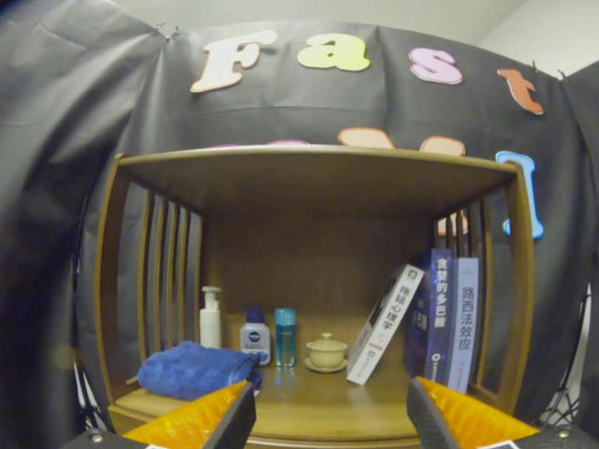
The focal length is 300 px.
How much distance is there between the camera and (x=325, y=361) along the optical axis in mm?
499

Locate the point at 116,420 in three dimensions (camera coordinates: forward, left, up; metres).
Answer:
(0.263, 0.267, -0.284)

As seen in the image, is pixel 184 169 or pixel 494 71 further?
pixel 494 71

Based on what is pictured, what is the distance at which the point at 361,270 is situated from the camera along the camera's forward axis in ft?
2.111

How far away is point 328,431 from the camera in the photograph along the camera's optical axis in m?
0.278

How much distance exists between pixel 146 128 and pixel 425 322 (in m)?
0.946

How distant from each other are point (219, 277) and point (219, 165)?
364 millimetres

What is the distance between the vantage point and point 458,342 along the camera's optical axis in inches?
14.42

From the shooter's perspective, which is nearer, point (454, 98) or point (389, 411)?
point (389, 411)

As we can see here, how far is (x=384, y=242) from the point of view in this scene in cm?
65.5

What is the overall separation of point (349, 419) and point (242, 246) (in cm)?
47.3

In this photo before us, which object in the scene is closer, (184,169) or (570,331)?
(184,169)

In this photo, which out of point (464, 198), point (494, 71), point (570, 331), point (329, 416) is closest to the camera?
point (329, 416)

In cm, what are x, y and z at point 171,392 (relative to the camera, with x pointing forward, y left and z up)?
(32.8, 18.9, -25.5)

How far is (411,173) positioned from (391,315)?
10.24 inches

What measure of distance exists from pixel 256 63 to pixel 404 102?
49.4 centimetres

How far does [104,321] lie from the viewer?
1.022 feet

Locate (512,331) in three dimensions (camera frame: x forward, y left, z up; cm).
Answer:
(28.6, -26.7, -14.6)

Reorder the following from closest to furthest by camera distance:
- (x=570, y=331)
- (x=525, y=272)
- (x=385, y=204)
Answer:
1. (x=525, y=272)
2. (x=385, y=204)
3. (x=570, y=331)

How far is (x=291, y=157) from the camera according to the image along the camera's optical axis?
362 mm

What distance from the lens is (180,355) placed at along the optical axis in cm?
40.8

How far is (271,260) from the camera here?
66.2cm

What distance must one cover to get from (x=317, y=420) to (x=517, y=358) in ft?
0.909
